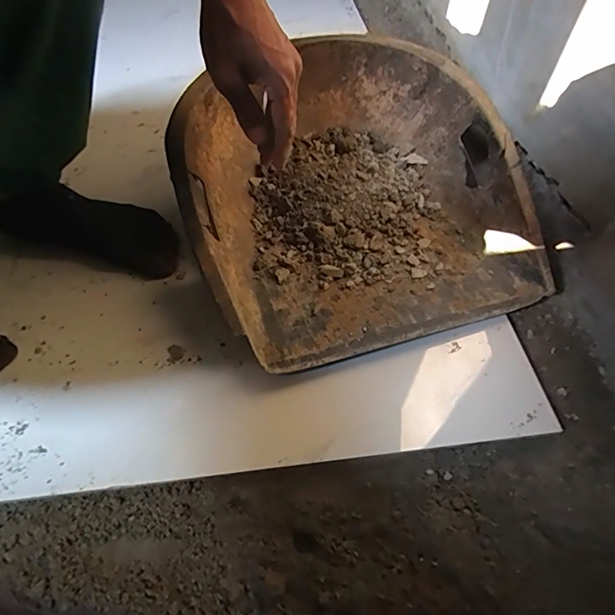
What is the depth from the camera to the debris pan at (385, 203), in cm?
54.2
